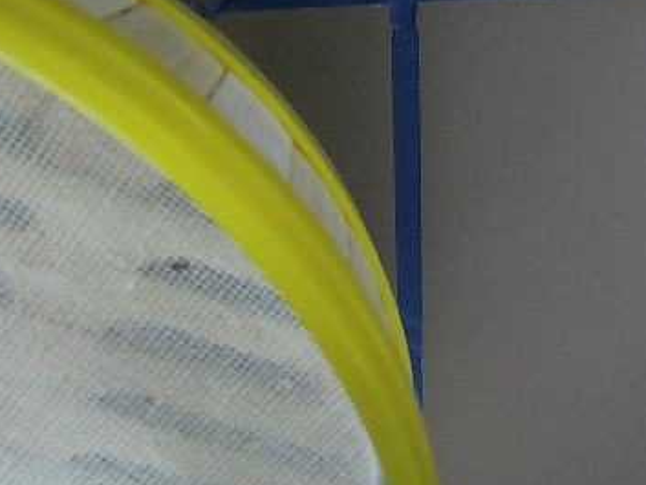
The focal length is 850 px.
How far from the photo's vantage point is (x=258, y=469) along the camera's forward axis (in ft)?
0.535

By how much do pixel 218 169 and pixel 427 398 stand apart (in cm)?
26.0

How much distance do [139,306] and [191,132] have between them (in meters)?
0.051

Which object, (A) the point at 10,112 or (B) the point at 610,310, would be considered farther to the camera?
(B) the point at 610,310

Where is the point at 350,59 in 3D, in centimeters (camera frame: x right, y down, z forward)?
(1.0, -6.5, 29.9)

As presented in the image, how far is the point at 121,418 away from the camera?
0.160 m

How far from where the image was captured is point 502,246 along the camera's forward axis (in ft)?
1.076

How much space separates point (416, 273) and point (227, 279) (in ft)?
0.619

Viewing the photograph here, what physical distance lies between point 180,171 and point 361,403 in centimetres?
4.3

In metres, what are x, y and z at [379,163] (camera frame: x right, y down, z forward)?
(0.021, -0.029, 0.314)

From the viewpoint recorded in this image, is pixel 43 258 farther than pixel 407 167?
No

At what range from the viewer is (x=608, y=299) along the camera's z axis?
338 mm

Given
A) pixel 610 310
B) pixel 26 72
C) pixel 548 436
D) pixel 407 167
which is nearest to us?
pixel 26 72

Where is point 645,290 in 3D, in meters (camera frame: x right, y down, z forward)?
(0.131, 0.019, 0.338)

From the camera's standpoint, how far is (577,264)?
332 millimetres

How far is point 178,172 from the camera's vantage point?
11.0cm

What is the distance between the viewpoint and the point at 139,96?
0.109m

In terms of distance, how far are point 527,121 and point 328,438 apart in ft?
0.612

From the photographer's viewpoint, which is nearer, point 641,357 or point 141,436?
point 141,436

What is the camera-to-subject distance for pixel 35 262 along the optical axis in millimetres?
149

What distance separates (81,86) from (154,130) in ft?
0.034

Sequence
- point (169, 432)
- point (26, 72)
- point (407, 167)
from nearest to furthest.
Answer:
point (26, 72), point (169, 432), point (407, 167)

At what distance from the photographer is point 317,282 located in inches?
4.59
